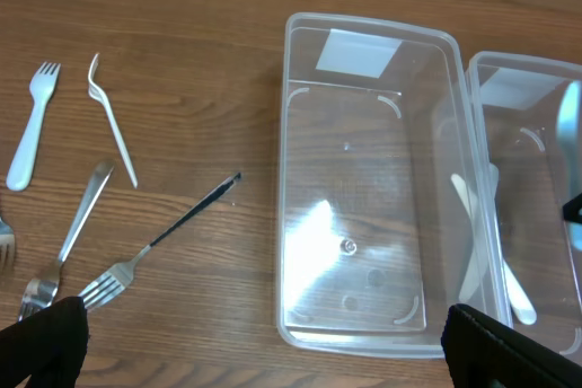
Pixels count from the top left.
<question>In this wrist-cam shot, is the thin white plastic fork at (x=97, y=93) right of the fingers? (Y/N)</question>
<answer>N.</answer>
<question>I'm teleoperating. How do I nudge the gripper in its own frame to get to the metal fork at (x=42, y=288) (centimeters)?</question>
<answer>Left 21.0 centimetres, down 16.2 centimetres, forward 19.1 centimetres.</answer>
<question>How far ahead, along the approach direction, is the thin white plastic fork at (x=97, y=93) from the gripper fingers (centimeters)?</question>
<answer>Roughly 34.9 centimetres.</answer>
